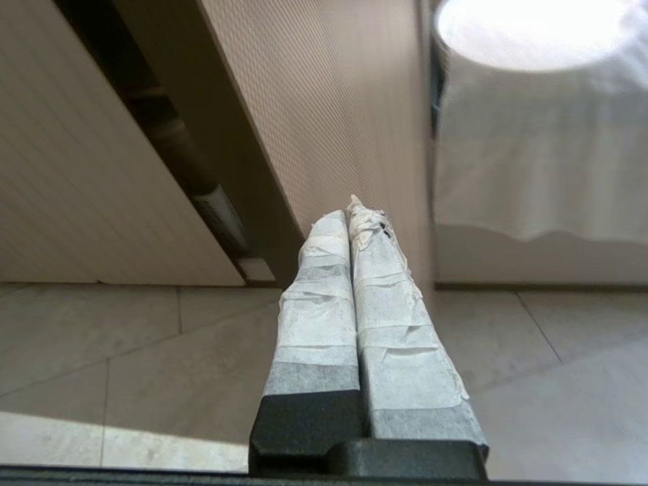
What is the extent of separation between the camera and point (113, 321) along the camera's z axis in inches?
43.34

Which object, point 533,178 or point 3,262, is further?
point 3,262

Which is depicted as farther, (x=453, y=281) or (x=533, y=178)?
(x=453, y=281)

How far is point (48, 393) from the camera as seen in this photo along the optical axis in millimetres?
1009

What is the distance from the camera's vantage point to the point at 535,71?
1.716 feet

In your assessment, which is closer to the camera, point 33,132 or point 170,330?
point 33,132

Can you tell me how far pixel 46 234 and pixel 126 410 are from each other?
1.429 ft

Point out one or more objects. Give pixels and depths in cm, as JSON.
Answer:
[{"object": "white cloth", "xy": [580, 148], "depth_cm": 57.5}]

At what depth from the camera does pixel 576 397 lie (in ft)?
2.468

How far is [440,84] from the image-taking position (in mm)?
584

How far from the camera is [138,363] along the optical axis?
1006mm

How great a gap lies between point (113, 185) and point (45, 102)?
18.2 centimetres

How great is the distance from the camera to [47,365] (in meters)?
1.064

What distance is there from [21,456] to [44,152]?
0.677m

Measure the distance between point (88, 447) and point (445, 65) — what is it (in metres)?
1.009

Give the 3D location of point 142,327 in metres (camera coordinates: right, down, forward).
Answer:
(-0.459, 0.213, 1.070)

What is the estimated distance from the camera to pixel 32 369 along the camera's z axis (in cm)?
106.6

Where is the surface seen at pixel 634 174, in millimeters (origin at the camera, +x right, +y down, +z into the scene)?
(420, -93, 589)
